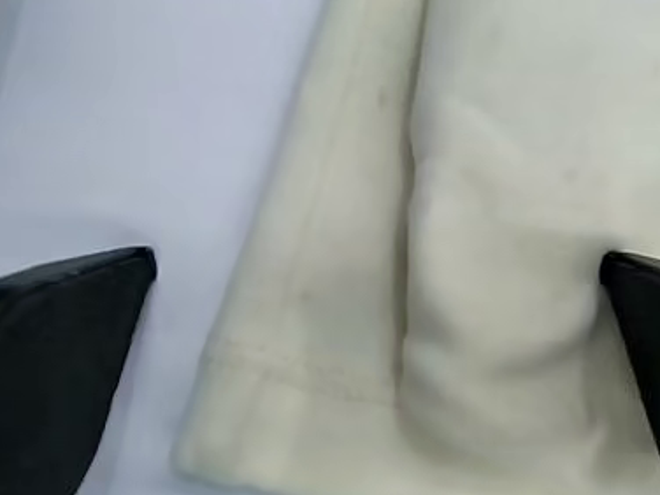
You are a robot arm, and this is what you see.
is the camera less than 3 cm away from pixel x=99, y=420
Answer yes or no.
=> no
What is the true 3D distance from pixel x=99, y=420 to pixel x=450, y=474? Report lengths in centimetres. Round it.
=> approx 6 cm
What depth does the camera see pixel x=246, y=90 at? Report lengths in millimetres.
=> Approximately 107 mm.
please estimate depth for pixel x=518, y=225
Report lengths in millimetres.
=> The depth is 90 mm.
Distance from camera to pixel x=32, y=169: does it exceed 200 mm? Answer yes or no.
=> no
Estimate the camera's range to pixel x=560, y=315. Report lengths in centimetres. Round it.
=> I'd estimate 9 cm.
